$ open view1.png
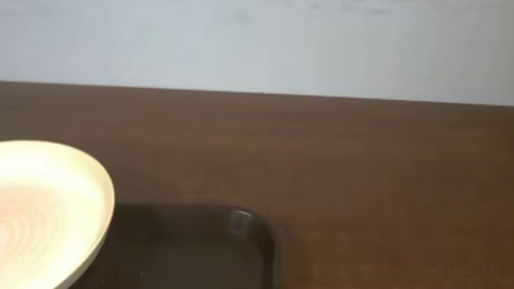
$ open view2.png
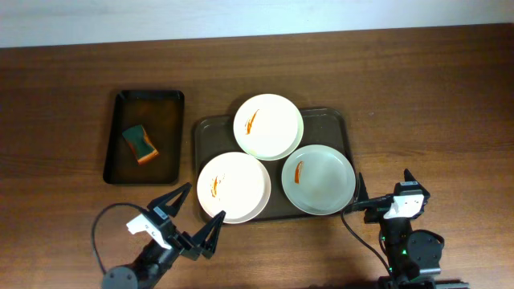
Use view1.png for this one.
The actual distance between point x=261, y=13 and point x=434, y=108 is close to 9.9 inches.
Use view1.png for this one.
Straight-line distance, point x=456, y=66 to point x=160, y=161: 15.3 inches.
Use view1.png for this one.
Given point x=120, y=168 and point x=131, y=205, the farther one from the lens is point x=120, y=168.
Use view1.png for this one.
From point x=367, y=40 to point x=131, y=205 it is 14.0 inches.
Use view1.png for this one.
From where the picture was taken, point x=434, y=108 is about 23.7 inches away.
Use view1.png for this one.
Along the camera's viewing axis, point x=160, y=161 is 19.0 inches out.
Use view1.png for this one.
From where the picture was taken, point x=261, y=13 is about 23.2 inches away.
